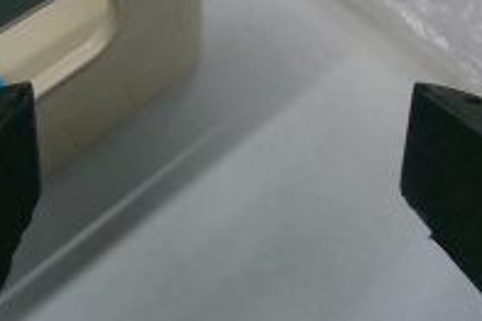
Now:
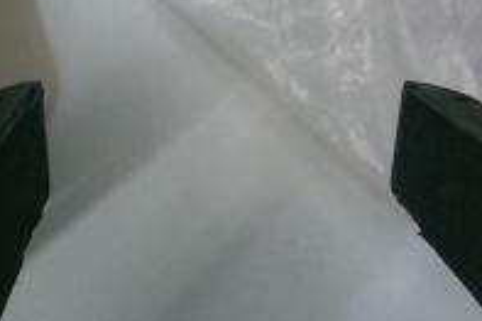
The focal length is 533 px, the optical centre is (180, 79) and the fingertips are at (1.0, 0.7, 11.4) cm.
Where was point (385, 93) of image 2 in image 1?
out of view
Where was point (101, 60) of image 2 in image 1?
[238, 14]
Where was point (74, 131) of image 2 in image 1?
[218, 76]
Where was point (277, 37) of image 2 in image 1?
out of view
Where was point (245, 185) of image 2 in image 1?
[389, 122]
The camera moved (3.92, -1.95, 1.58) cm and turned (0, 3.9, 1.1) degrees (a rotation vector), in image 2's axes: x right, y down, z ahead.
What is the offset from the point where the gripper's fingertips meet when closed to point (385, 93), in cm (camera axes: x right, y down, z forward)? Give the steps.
Same point in image 1: out of view, so can't triangulate
Estimated depth ≈ 18.7 cm
Right of the camera = (x - centre x) × depth / focal length = (385 - 180) × 18.7 / 533 = 7.2 cm
Down from the camera = (y - centre y) × depth / focal length = (93 - 79) × 18.7 / 533 = 0.5 cm
Offset = (right, down, depth) - fingertips = (7.2, 0.5, 18.7) - (1.0, 0.7, 11.4) = (6.2, -0.2, 7.3) cm
If I closed now, would that point be between the fingertips? no
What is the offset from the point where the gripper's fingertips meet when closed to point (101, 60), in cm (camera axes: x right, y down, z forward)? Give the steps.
Same point in image 1: (238, 14)
Lens distortion: small
With the camera's turn undone = (238, 14) rotated by (0, -3.9, -1.1) degrees = (200, 14)
Parallax in x = 200 - 101 = 99 px
Pixels from centre = 200 - 180 = 20 px
Depth = (focal length × move right - pixels from centre × move ahead) / parallax = (533 × 3.92 - 20 × 1.58) / 99 = (2089.36 - 31.6) / 99 = 2057.76 / 99 = 20.8 cm
Right of the camera = (x - centre x) × depth / focal length = (101 - 180) × 20.8 / 533 = -3.1 cm
Down from the camera = (y - centre y) × depth / focal length = (60 - 79) × 20.8 / 533 = -0.7 cm
Offset = (right, down, depth) - fingertips = (-3.1, -0.7, 20.8) - (1.0, 0.7, 11.4) = (-4.1, -1.4, 9.4) cm
If I closed now, would that point be between the fingertips? no
